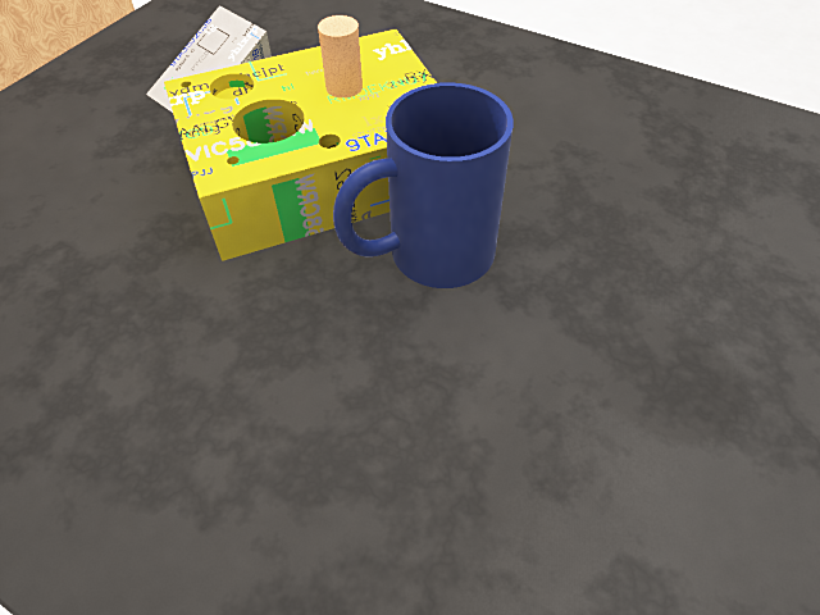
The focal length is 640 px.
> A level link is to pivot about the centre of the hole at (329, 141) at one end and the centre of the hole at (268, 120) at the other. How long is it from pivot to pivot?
5 centimetres
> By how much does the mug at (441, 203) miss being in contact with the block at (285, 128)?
1 centimetre
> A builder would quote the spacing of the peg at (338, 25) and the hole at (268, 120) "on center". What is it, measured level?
6 centimetres
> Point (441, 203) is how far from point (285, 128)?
16 centimetres
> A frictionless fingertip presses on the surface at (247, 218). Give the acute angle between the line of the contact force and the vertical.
90 degrees
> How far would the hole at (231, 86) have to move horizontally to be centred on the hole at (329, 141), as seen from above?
9 centimetres
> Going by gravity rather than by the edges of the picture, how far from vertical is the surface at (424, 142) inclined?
0 degrees
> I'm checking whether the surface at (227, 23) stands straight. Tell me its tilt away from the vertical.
65 degrees
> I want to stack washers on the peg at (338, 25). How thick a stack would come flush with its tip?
4 centimetres
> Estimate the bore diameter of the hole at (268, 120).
5 centimetres
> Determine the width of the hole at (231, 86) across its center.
3 centimetres
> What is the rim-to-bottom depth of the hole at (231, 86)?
1 centimetre
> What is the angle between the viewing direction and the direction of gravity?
38 degrees
